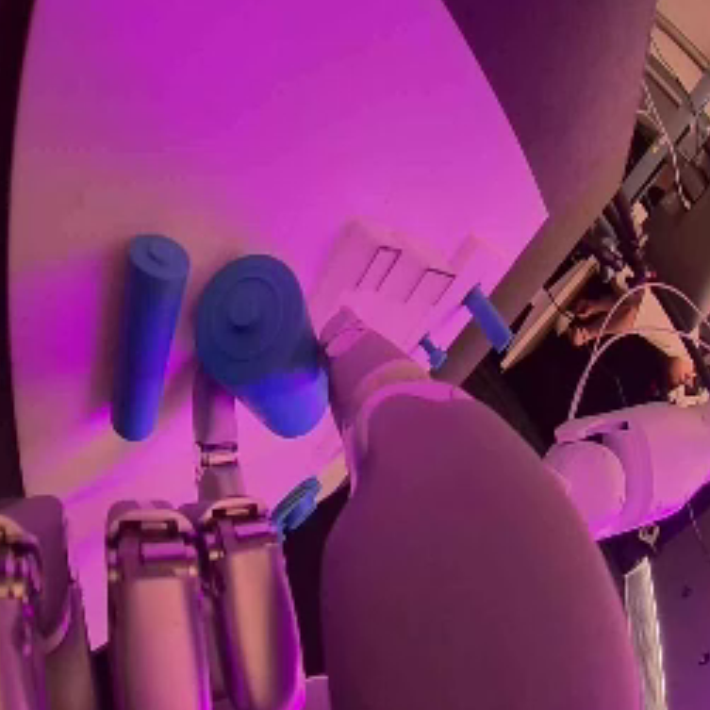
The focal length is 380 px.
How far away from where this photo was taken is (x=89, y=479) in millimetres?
116

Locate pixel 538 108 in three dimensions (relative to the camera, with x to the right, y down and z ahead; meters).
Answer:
(0.103, -0.114, 0.194)

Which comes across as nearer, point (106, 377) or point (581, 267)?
point (106, 377)

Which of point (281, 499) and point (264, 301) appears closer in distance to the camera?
point (264, 301)

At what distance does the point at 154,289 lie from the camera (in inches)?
2.97

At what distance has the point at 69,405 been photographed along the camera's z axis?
9.1 cm

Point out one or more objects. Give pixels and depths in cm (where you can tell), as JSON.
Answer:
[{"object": "slimmer blue peg", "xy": [148, 332], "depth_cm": 8.1}, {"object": "short blue cylinder", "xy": [258, 338]}]

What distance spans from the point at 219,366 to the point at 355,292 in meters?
0.06

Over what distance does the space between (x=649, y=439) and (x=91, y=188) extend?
49.7cm

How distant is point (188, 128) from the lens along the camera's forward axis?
0.248 ft

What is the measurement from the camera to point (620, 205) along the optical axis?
67.6 centimetres

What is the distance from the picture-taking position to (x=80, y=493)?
0.12m

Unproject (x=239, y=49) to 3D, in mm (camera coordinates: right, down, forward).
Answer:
(-23, -54, 73)

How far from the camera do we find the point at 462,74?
0.425 feet

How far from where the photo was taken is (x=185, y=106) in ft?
0.24

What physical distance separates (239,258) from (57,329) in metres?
0.05

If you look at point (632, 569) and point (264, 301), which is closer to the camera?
point (264, 301)
